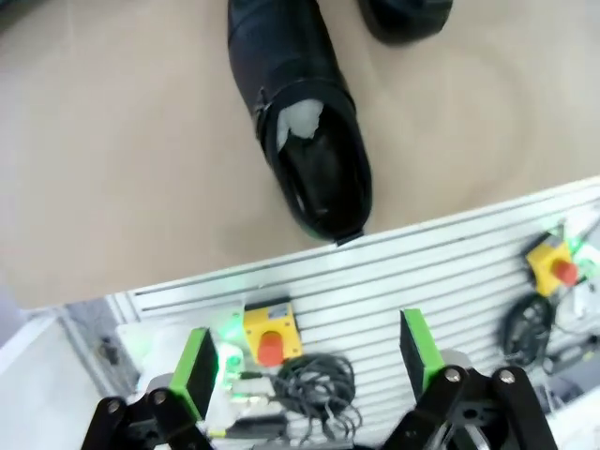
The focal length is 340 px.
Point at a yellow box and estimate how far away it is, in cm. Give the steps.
Pixel: (269, 328)
Opposite edges: (247, 339), (297, 327)
Apparent size = sqrt((297 - 247)**2 + (339 - 327)**2) = 51 px
Actual size ~ 7.6 cm
Distance = focal length * actual size / apparent size = 340 * 7.6 / 51 = 50.7 cm
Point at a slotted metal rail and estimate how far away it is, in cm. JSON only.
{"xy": [449, 273], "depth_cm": 51.8}
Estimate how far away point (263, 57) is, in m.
0.240
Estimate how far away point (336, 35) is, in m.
0.290
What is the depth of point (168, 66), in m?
0.291
